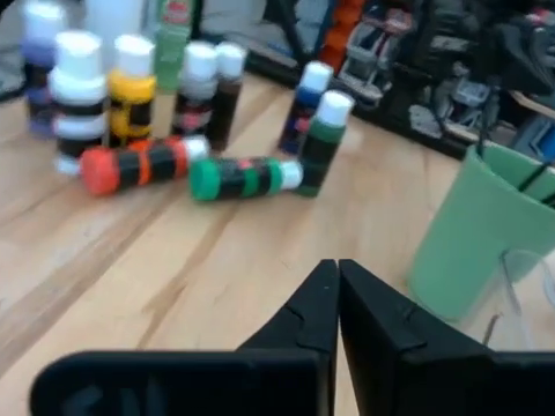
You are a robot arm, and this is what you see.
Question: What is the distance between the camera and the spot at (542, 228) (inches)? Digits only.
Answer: 8

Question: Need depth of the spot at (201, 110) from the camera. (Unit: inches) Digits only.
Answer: 13

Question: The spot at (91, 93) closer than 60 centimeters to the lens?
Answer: Yep

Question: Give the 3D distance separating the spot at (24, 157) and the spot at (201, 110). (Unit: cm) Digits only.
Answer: 14

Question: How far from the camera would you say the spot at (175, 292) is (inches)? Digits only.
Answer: 9

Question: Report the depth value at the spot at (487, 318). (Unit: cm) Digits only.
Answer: 30

